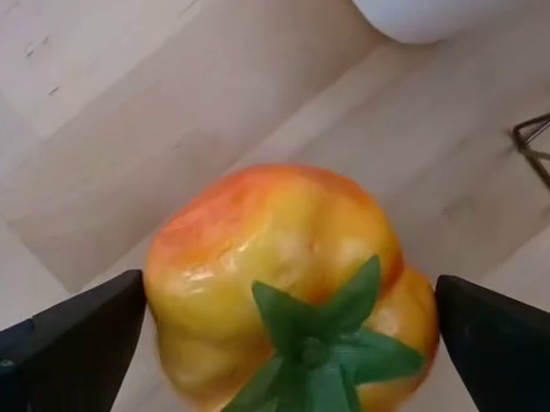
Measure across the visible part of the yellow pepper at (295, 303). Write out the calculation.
Actual size ≈ 6.7 cm
Edge pixels: (149, 303), (433, 303)
Size in pixels = 433 - 149 = 284 px
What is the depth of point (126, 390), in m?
0.144
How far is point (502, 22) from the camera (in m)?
0.139
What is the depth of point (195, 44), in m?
0.132
